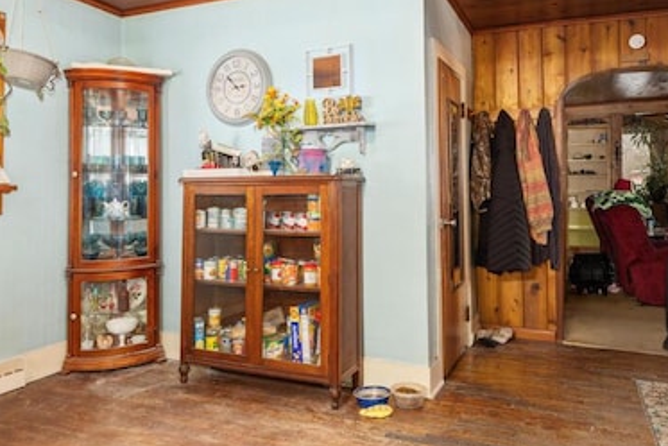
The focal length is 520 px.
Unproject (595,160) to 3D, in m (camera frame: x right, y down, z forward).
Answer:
(3.71, -0.90, 7.13)

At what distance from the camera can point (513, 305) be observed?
4022 mm

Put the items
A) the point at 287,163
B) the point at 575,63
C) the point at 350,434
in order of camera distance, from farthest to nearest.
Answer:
1. the point at 575,63
2. the point at 287,163
3. the point at 350,434

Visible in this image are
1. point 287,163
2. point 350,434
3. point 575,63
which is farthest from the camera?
point 575,63

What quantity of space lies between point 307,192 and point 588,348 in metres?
2.39

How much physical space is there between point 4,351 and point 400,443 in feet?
7.28

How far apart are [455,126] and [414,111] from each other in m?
0.78

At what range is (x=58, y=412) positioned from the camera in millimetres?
2735

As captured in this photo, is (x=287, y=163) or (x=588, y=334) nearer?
(x=287, y=163)

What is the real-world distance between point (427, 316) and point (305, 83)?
1.53m

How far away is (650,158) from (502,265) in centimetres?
468

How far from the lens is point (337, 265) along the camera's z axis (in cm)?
269

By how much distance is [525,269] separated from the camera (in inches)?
142

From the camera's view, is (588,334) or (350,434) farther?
(588,334)

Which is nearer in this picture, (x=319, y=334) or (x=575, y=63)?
(x=319, y=334)

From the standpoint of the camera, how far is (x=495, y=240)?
3.68 m

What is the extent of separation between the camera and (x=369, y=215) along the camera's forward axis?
9.71 ft

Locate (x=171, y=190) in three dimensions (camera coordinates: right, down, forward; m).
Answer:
(-1.09, -0.23, 3.51)

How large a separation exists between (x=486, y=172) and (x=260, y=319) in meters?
1.93

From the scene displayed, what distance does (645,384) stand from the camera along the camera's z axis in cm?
294

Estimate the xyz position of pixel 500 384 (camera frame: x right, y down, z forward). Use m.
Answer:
(0.96, 0.91, 3.01)

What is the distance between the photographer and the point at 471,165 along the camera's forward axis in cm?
374

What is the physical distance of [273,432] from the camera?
2482 millimetres
